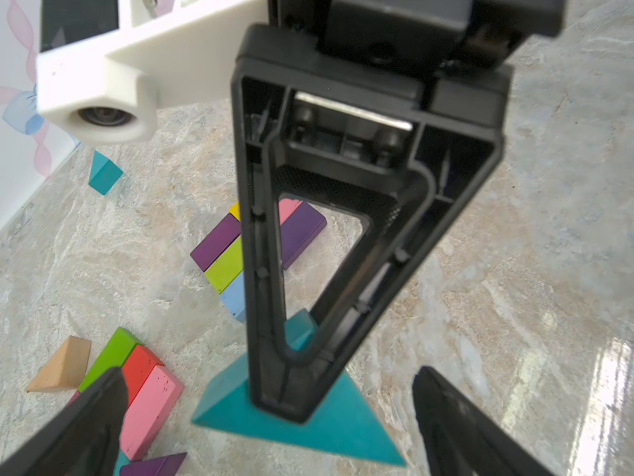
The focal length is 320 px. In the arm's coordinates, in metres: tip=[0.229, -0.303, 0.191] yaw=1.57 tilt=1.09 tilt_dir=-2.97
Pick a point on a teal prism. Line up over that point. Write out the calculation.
Teal prism: pixel (358, 434)
Spot straight below the gripper: (272, 378)
Offset right in the picture ≈ 0.020 m
Offset up in the picture ≈ -0.014 m
Picture right, in the arm's axes = (cos(yaw), sin(yaw)) = (cos(1.57), sin(1.57)) = (0.001, 1.000)
Picture up, in the arm's axes = (-sin(yaw), cos(yaw)) = (-1.000, 0.001)
Move = offset right × picture right + offset up × picture up = 0.020 × (0.001, 1.000) + (-0.014) × (-1.000, 0.001) = (0.014, 0.020) m
Target = tip + move = (0.229, -0.303) + (0.014, 0.020) = (0.243, -0.283) m
Length of the move = √(0.014² + 0.020²) = 0.024 m
Lined up already (within 0.02 m)? 0.024 ≥ 0.02, so no
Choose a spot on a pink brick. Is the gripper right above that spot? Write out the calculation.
Pink brick: pixel (149, 407)
Spot straight below the gripper: (272, 378)
Offset right in the picture ≈ -0.164 m
Offset up in the picture ≈ 0.003 m
Picture right, in the arm's axes = (cos(yaw), sin(yaw)) = (cos(1.57), sin(1.57)) = (0.001, 1.000)
Picture up, in the arm's axes = (-sin(yaw), cos(yaw)) = (-1.000, 0.001)
Move = offset right × picture right + offset up × picture up = -0.164 × (0.001, 1.000) + 0.003 × (-1.000, 0.001) = (-0.003, -0.164) m
Target = tip + move = (0.229, -0.303) + (-0.003, -0.164) = (0.226, -0.467) m
Length of the move = √((-0.003)² + (-0.164)²) = 0.164 m
Lined up (within 0.02 m)? 0.164 ≥ 0.02, so no
